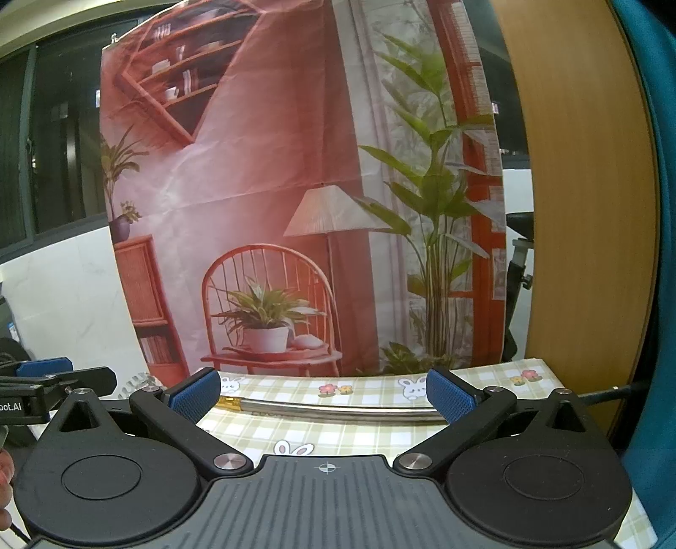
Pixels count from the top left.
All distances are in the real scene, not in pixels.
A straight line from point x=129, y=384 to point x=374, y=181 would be 91.1cm long.
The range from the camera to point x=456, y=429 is 6.7cm.
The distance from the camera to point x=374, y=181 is 76.7cm.
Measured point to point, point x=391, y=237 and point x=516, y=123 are 103.3cm apart.
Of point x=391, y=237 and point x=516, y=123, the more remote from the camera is point x=516, y=123.
